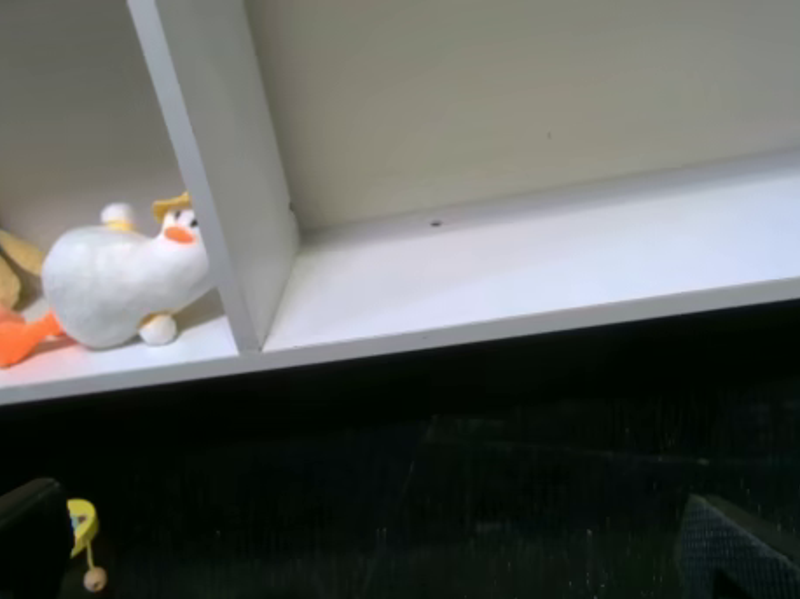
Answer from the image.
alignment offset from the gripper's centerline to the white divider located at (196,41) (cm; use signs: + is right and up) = [-8.1, 6.4]
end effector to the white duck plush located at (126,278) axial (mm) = 239
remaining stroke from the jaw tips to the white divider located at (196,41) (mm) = 259
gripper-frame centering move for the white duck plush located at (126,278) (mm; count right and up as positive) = [-134, -63]
